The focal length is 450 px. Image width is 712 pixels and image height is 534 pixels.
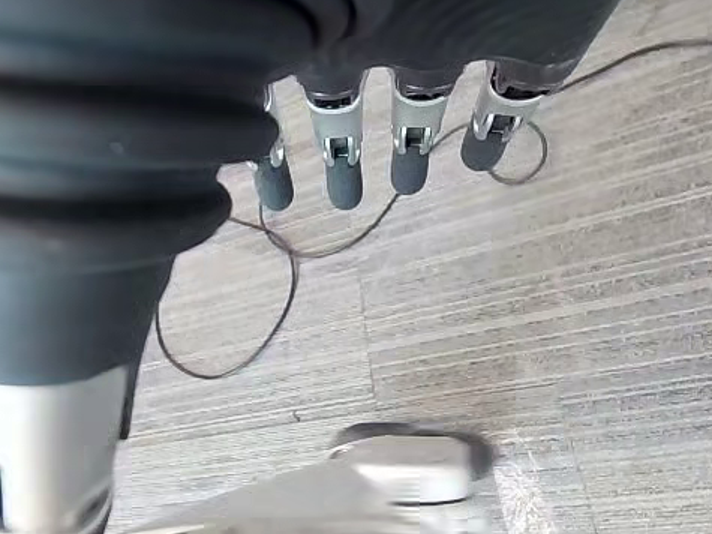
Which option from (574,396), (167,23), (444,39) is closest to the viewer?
(167,23)

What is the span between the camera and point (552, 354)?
61.5 cm

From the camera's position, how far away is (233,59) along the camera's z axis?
4.9 centimetres

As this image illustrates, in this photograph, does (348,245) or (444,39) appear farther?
(348,245)

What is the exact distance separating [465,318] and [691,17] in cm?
49.2

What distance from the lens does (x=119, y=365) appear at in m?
0.07

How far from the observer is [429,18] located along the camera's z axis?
0.07m

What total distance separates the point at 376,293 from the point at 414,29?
63.7cm

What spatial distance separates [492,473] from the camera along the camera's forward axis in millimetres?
611

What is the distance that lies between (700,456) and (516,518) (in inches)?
8.76

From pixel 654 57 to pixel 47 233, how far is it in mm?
812

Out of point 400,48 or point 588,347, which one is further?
point 588,347

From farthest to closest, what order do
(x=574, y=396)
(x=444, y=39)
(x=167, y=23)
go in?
(x=574, y=396)
(x=444, y=39)
(x=167, y=23)

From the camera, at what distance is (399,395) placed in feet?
2.16

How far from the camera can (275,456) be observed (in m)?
0.69

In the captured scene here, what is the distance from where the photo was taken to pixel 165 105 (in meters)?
0.05

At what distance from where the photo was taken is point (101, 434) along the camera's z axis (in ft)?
0.27

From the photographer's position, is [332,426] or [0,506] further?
[332,426]

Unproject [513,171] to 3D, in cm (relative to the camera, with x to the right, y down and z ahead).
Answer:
(22.0, -13.4, 66.6)

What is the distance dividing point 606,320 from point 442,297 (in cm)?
20.1

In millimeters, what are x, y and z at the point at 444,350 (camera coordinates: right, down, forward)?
(123, 118, 654)

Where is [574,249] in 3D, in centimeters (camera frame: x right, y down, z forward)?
(28.7, -2.2, 63.2)

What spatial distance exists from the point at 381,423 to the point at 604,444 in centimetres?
27.6
